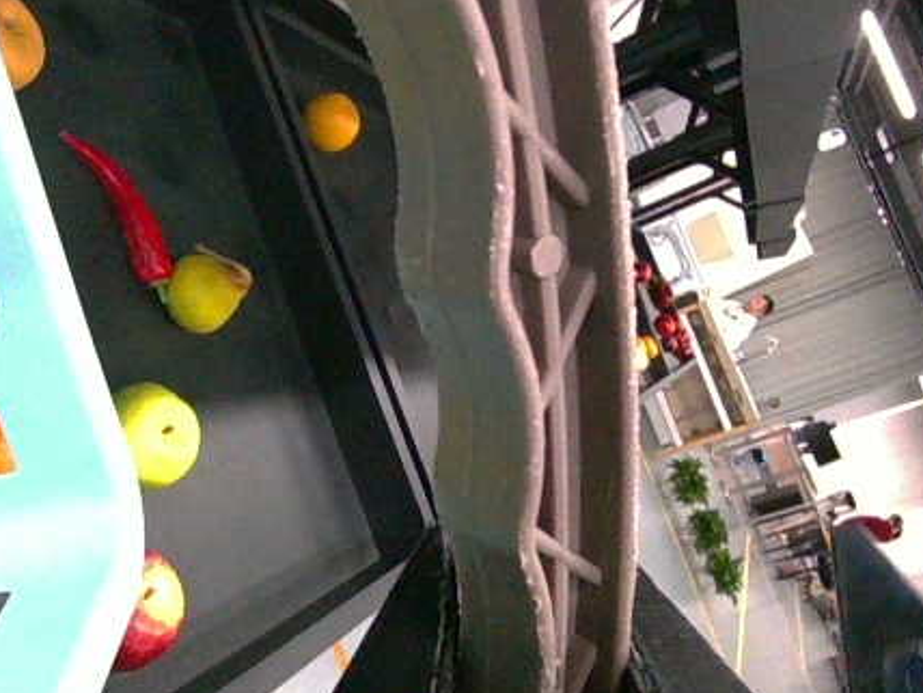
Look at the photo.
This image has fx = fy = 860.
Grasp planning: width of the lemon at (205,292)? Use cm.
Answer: 6.0
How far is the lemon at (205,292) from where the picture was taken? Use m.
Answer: 0.738
